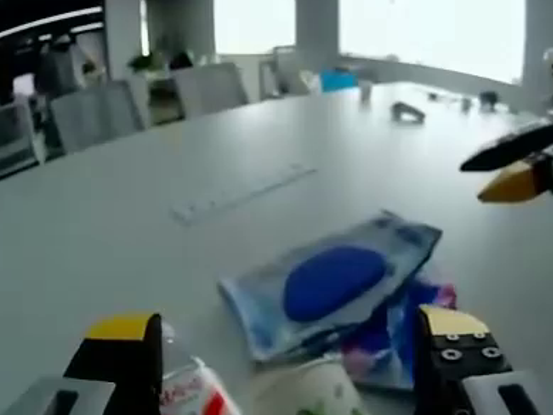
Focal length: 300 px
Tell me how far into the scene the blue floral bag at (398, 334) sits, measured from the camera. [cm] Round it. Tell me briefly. From the viewpoint of this photo, the blue floral bag at (398, 334) is 21 cm away.
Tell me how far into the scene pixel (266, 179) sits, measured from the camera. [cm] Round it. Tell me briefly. From the viewpoint of this photo, pixel (266, 179) is 56 cm away.
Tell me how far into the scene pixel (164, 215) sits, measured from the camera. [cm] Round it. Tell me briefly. From the viewpoint of this photo, pixel (164, 215) is 46 cm away.
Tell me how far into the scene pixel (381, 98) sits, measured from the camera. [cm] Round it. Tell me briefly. From the viewpoint of this photo, pixel (381, 98) is 126 cm away.
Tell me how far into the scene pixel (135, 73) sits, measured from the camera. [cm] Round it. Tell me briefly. From the viewpoint of this photo, pixel (135, 73) is 302 cm away.
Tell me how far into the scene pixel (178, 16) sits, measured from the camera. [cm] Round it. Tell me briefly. From the viewpoint of this photo, pixel (178, 16) is 452 cm away.
